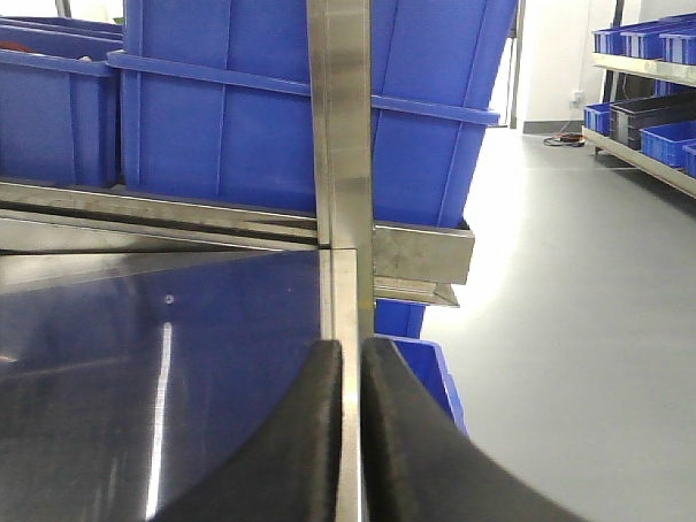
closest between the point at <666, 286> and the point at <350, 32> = the point at <350, 32>
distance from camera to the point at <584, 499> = 4 feet
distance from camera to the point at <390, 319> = 5 feet
